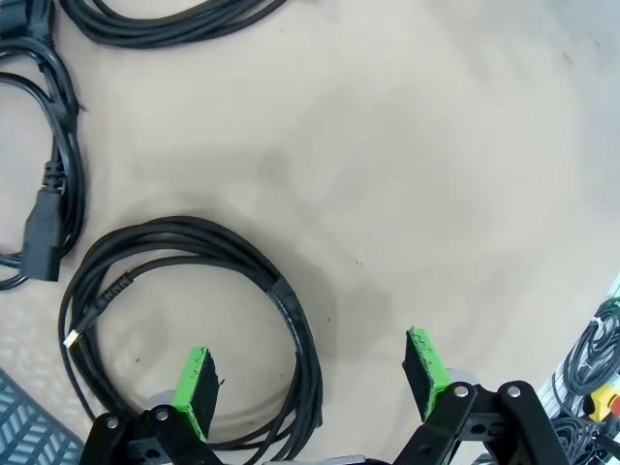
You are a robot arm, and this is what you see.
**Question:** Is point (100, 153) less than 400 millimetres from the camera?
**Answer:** Yep

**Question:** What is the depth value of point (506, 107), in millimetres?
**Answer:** ~194 millimetres

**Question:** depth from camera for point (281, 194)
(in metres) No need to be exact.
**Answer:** ~0.19 metres

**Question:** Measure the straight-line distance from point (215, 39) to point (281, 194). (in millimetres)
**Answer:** ~95 millimetres

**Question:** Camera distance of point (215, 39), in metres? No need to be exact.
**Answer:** ~0.17 metres

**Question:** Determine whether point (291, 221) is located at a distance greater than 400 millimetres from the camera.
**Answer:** Nope

